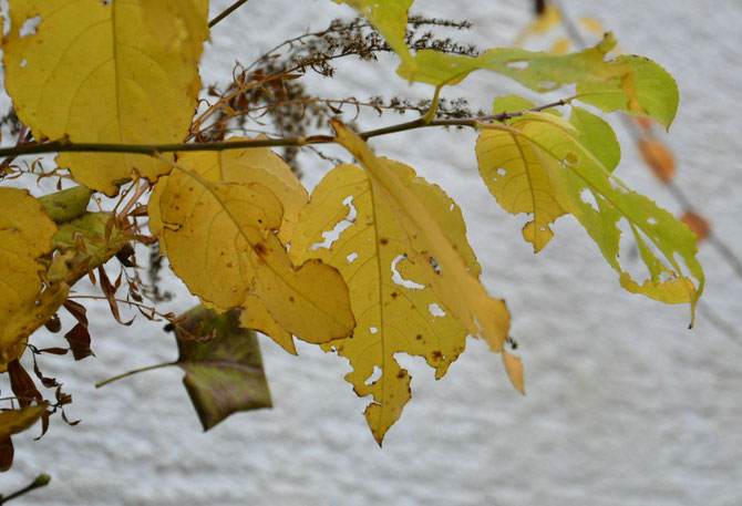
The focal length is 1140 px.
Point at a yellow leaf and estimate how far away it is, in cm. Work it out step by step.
Pixel: (382, 282)
Endpoints: (358, 167), (398, 417)
Size in pixels = sqrt((398 - 358)^2 + (417 - 167)^2) = 253 px
Real size ≈ 7.8 cm
Distance = focal length * real size / size in pixels = 1140 * 7.8 / 253 = 35.1 cm
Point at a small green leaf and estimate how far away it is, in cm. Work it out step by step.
Pixel: (220, 365)
Endpoints: (198, 306), (237, 411)
Size in pixels = sqrt((237 - 198)^2 + (411 - 306)^2) = 112 px
Real size ≈ 4.4 cm
Distance = focal length * real size / size in pixels = 1140 * 4.4 / 112 = 44.8 cm
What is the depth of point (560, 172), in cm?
33.6
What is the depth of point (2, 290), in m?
0.319
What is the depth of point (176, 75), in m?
0.308
